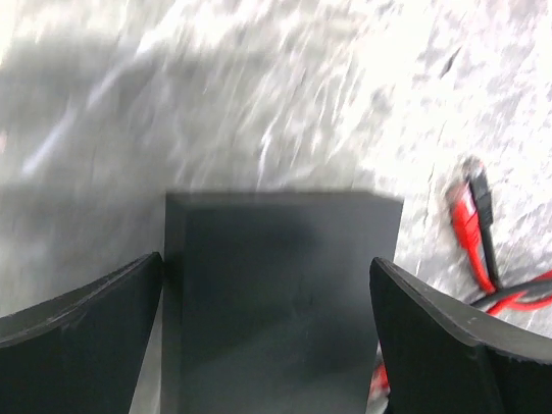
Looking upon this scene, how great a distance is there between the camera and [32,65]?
0.120m

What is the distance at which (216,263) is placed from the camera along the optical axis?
138 millimetres

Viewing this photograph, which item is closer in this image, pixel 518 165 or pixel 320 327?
pixel 320 327

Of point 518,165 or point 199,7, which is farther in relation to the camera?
point 518,165

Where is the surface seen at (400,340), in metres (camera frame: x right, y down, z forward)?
(0.035, 0.037, 0.110)

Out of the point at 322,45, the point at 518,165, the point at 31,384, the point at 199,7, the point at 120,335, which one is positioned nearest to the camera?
the point at 31,384

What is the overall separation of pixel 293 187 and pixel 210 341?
0.239 ft

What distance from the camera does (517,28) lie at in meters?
0.226

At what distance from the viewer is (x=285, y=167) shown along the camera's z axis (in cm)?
17.2

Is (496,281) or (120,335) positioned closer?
(120,335)

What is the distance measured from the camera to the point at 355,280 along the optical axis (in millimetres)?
173

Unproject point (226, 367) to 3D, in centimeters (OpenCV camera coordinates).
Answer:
(-1.9, 6.1, 15.0)

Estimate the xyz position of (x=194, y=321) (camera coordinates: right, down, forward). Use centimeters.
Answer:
(-2.9, 4.0, 13.9)

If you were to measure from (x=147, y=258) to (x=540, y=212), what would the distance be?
0.281m

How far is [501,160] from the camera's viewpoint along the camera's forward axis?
0.249 meters

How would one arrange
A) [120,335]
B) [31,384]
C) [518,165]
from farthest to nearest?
[518,165]
[120,335]
[31,384]

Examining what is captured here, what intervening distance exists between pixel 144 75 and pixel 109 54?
0.040 ft

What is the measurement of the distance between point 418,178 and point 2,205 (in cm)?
18.7

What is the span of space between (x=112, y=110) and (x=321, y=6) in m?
0.092

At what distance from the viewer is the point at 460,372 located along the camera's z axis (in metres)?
0.073

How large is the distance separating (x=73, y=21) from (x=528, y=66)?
245 millimetres

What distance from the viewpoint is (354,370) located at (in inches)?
7.41

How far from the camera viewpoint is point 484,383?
64 millimetres
